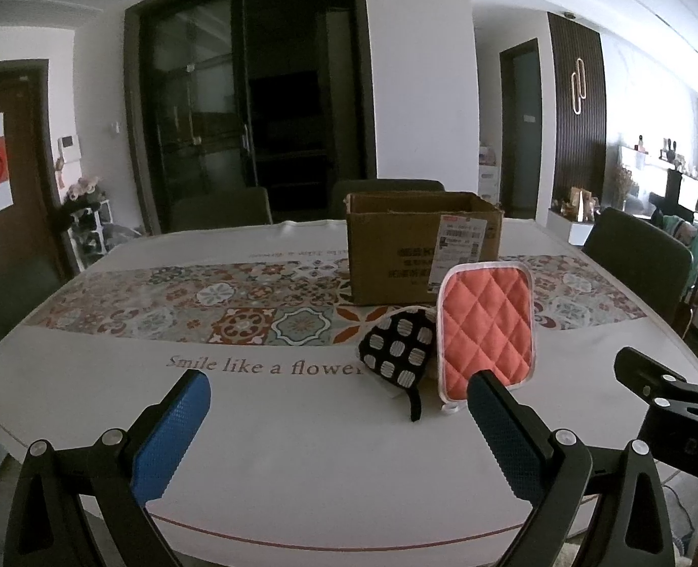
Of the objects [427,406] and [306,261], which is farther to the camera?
[306,261]

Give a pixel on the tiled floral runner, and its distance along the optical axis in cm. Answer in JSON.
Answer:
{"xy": [191, 304], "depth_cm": 52.4}

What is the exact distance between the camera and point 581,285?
1.696 feet

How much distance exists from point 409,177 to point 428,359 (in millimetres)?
1515

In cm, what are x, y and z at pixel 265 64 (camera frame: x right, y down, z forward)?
(-48.2, -130.3, 147.2)

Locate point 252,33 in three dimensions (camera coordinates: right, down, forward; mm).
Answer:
(-566, -1508, 1357)

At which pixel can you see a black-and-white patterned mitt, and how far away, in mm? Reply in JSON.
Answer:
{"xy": [398, 350], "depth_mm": 325}

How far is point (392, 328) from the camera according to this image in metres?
0.333

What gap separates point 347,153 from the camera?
174.3 cm

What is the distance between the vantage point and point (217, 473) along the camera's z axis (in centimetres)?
23.8

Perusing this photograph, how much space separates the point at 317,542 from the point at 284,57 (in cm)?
203.6

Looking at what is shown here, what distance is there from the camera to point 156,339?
0.429 m

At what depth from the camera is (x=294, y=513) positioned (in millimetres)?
207

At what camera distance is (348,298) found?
523 mm

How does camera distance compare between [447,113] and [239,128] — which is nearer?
[447,113]

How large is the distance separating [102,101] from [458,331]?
8.090 feet

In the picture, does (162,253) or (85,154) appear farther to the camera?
(85,154)

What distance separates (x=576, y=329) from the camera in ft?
1.304

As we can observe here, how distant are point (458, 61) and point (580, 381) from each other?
5.623 ft
